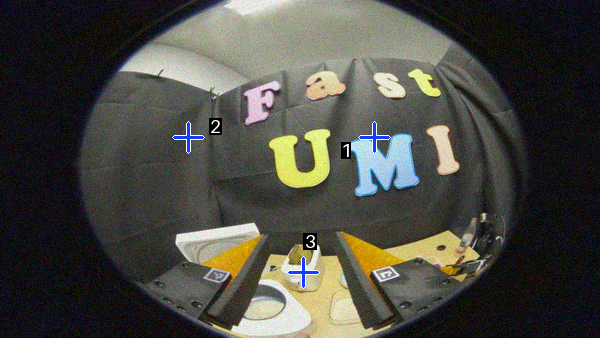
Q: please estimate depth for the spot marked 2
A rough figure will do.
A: 0.84m
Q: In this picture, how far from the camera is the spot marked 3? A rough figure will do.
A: 0.44m
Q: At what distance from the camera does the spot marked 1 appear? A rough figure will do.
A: 0.71m
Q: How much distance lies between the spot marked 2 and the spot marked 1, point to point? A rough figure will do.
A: 1.22m
